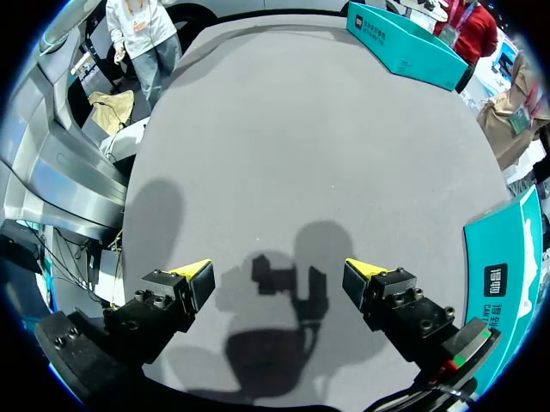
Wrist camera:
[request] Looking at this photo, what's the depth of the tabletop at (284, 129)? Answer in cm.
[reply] ~27.5 cm
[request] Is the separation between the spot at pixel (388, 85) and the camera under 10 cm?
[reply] no
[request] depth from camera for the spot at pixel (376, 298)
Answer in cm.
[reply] ~6.7 cm
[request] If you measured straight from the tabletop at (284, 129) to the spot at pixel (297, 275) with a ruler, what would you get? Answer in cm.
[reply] ~21.4 cm
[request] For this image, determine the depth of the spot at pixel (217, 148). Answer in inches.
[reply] ~10.7 in
